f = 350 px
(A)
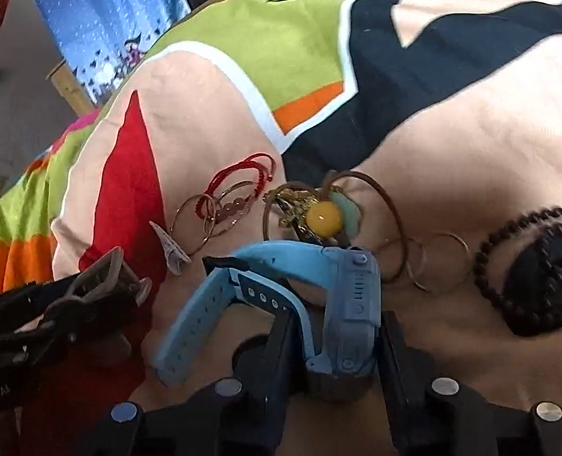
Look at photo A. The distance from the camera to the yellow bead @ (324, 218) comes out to 17.0 cm.
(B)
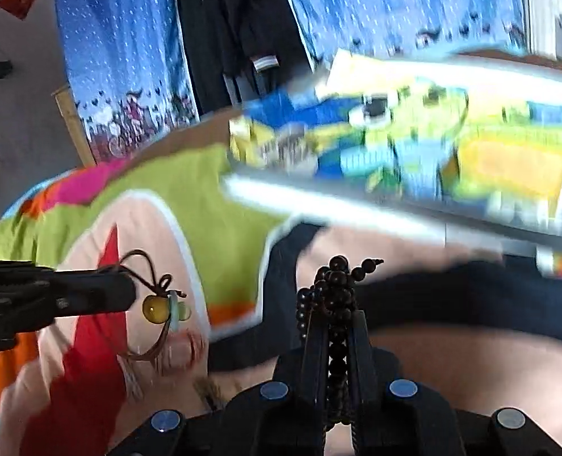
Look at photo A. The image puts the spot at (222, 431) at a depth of 6.4 cm.
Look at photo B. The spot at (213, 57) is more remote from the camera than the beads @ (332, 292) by 91.8 cm.
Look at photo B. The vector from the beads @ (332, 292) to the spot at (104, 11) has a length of 140.0 cm.
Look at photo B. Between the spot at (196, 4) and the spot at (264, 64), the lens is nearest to the spot at (196, 4).
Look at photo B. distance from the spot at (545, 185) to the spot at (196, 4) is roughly 109.6 cm
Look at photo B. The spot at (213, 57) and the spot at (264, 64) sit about 18.5 cm from each other.
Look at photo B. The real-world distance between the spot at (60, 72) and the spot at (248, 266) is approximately 177.1 cm.
